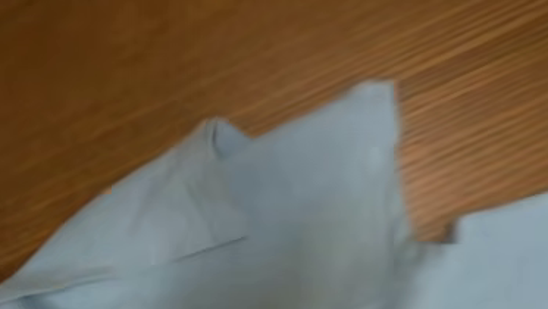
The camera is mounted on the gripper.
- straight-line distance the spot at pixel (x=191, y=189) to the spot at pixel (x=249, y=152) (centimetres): 3.4
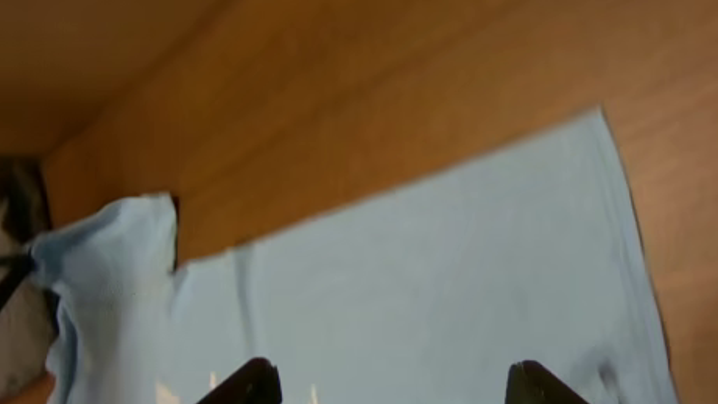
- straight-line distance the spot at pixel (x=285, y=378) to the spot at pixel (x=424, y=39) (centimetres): 29.9
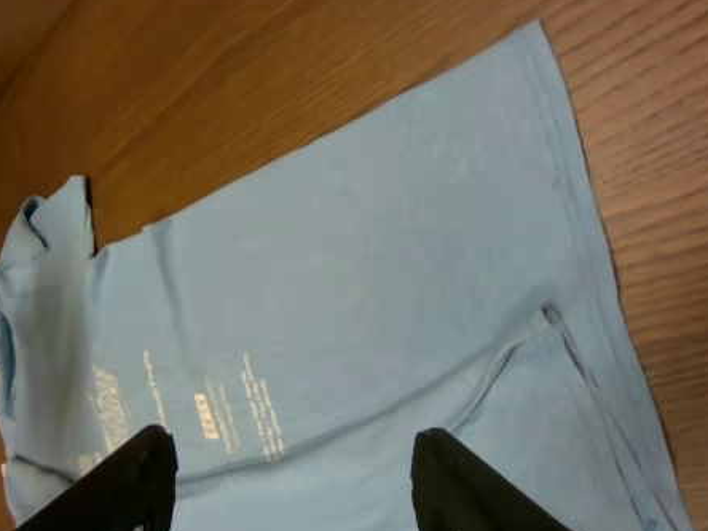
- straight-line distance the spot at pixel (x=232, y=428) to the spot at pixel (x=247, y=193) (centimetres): 19.4
